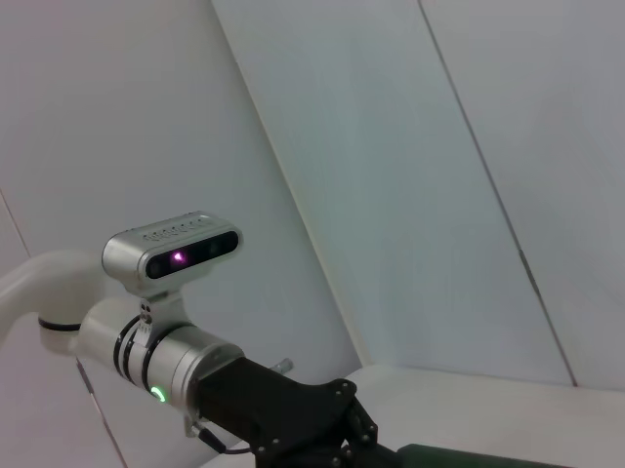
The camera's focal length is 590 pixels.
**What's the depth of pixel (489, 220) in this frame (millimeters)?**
626 mm.

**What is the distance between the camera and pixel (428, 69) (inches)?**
24.8 in.

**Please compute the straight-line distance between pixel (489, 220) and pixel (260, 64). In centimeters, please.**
44.9 cm.

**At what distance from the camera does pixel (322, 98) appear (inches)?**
31.3 in.

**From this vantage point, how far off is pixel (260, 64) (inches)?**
35.2 in.

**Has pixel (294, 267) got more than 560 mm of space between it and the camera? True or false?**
True.

